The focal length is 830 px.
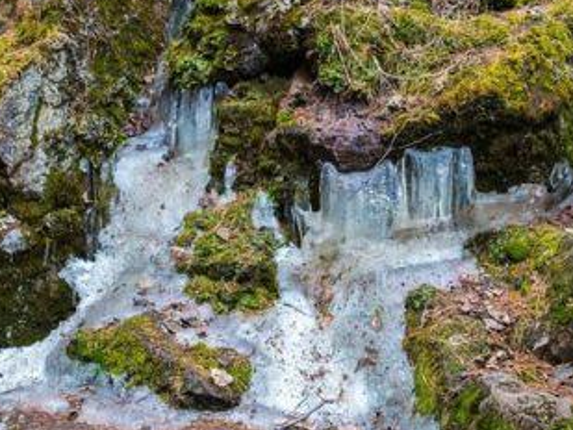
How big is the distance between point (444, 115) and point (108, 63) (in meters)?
3.09

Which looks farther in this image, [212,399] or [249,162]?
[249,162]

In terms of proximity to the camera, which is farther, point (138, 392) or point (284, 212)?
point (284, 212)

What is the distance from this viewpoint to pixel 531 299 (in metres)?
5.76

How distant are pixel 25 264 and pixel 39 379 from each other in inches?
34.6

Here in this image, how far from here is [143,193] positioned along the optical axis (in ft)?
23.4

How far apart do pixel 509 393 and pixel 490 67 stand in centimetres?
288

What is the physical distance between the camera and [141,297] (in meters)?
6.50

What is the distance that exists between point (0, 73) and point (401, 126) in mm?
3192

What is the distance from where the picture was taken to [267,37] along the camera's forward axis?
23.7ft

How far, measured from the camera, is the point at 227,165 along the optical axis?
711 cm

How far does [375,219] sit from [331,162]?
570 millimetres

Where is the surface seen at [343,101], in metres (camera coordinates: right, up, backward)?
(0.47, 0.94, -6.82)

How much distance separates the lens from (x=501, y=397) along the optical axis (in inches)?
182

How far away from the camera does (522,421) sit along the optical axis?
438 centimetres

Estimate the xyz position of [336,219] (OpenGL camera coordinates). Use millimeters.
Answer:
(395, -34, -6633)

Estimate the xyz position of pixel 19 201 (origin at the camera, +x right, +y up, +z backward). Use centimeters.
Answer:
(-207, 11, -639)

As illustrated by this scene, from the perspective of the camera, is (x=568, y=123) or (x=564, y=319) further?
(x=568, y=123)

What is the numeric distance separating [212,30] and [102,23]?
3.34ft

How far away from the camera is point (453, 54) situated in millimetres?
6929

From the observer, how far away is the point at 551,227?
6.40 meters
